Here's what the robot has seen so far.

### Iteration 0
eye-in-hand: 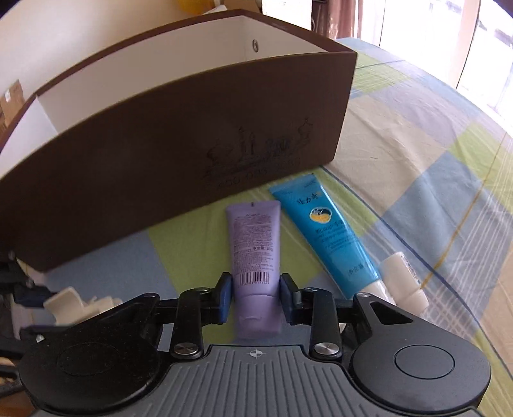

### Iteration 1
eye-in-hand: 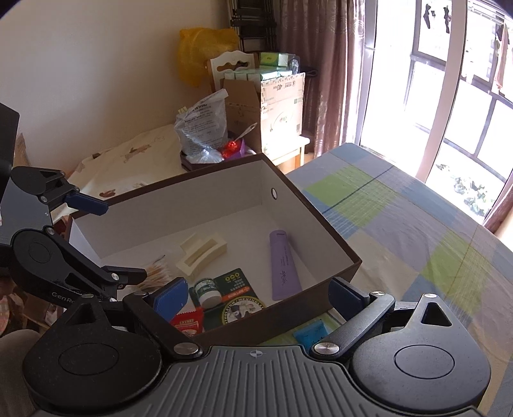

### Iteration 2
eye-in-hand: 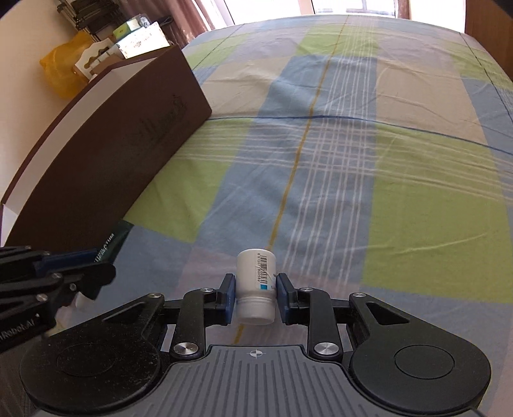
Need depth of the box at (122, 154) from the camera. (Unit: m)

The camera sees the box at (122, 154) at a depth of 0.231 m.

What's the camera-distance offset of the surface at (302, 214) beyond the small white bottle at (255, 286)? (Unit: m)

In this image, the surface at (302, 214) is behind the small white bottle at (255, 286) by roughly 0.073 m.

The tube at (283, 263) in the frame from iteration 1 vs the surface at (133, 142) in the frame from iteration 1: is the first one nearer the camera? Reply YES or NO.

YES

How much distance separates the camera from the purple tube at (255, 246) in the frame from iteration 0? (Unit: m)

Measured from the camera, the purple tube at (255, 246) in the frame from iteration 0 is 0.144 m away.

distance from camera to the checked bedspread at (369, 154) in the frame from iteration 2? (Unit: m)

Seen from the camera, the checked bedspread at (369, 154) in the frame from iteration 2 lies at a depth of 0.206 m.

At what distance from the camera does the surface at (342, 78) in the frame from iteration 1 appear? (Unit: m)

Seen from the camera, the surface at (342, 78) in the frame from iteration 1 lies at a depth of 1.218 m.

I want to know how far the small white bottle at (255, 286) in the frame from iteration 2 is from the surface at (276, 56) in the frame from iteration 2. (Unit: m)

Measured point to point, the small white bottle at (255, 286) in the frame from iteration 2 and the surface at (276, 56) in the frame from iteration 2 are 0.396 m apart.

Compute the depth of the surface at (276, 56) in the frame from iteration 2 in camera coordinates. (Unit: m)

The estimated depth of the surface at (276, 56) in the frame from iteration 2 from the camera is 0.349 m.

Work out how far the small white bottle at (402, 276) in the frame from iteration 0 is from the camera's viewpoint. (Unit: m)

From the lens, the small white bottle at (402, 276) in the frame from iteration 0 is about 0.137 m away.

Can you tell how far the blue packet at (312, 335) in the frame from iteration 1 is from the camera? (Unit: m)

From the lens, the blue packet at (312, 335) in the frame from iteration 1 is about 0.284 m away.

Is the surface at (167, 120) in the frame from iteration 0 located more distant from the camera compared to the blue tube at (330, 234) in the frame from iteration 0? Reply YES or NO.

NO

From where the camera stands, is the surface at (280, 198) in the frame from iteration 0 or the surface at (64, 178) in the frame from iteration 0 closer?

Looking at the surface at (280, 198) in the frame from iteration 0 and the surface at (64, 178) in the frame from iteration 0, the camera sits closer to the surface at (64, 178) in the frame from iteration 0.

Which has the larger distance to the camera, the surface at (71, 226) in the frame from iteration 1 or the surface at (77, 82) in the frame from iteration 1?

Measured from the camera, the farther of the surface at (71, 226) in the frame from iteration 1 and the surface at (77, 82) in the frame from iteration 1 is the surface at (77, 82) in the frame from iteration 1.

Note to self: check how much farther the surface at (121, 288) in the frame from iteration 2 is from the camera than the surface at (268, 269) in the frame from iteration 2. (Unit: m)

The surface at (121, 288) in the frame from iteration 2 sits deeper in the scene than the surface at (268, 269) in the frame from iteration 2, by 0.083 m.

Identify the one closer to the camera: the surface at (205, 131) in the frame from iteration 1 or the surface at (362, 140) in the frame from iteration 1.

The nearer to the camera, of the surface at (205, 131) in the frame from iteration 1 and the surface at (362, 140) in the frame from iteration 1, is the surface at (205, 131) in the frame from iteration 1.

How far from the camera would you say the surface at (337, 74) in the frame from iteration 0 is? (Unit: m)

As far as I can tell, the surface at (337, 74) in the frame from iteration 0 is 0.141 m from the camera.

